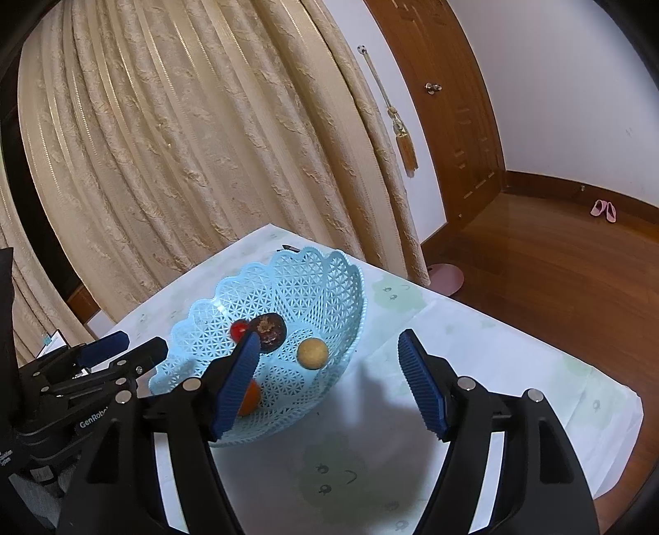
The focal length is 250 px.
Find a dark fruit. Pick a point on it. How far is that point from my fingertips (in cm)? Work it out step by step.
Where the fingertips would meet: at (328, 339), depth ≈ 12.9 cm
Dark fruit: at (268, 326), depth ≈ 22.9 cm
Forward = object depth - fingertip depth = 22.9 - 12.9 = 10.0 cm
Right of the fingertips ≈ -5.5 cm
Down from the fingertips ≈ 1.7 cm
Straight-line distance = √(forward² + right² + down²) = √(10.0² + (-5.5)² + 1.7²) = 11.5 cm
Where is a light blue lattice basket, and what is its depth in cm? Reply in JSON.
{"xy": [319, 296], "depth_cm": 24.8}
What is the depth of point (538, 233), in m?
1.198
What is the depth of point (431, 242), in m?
1.394
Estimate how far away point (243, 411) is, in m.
0.163
